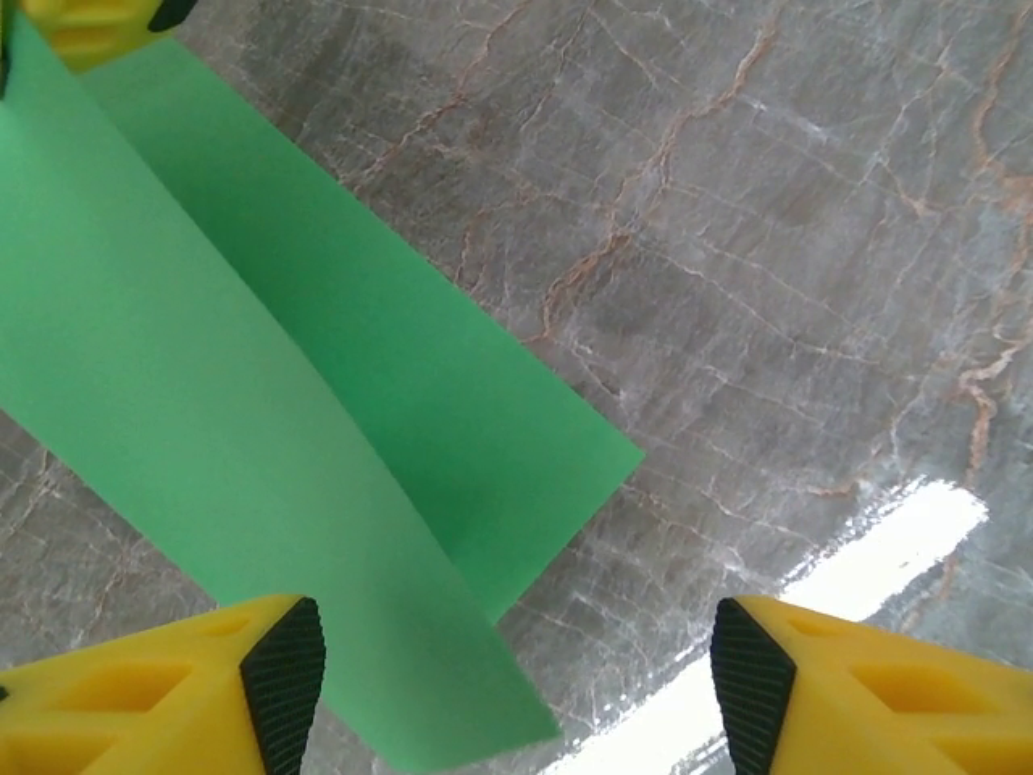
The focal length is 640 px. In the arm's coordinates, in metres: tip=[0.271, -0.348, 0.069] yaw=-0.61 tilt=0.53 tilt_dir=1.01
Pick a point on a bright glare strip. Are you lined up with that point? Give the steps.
Bright glare strip: pixel (840, 565)
Where the gripper would land: (526, 556)
Gap right in the picture: about 0.071 m
Gap up in the picture: about -0.003 m
Picture right, in the arm's axes = (cos(yaw), sin(yaw)) = (cos(-0.61), sin(-0.61)) = (0.820, -0.573)
Picture up, in the arm's axes = (-sin(yaw), cos(yaw)) = (0.573, 0.820)
Move = gap right * picture right + gap up * picture up = 0.071 * (0.820, -0.573) + (-0.003) * (0.573, 0.820) = (0.057, -0.043) m
New position = tip + move = (0.271, -0.348) + (0.057, -0.043) = (0.328, -0.391) m
Distance to move = sqrt(0.057^2 + (-0.043)^2) = 0.071 m
Lined up (within 0.02 m)? 0.071 >= 0.02, so no
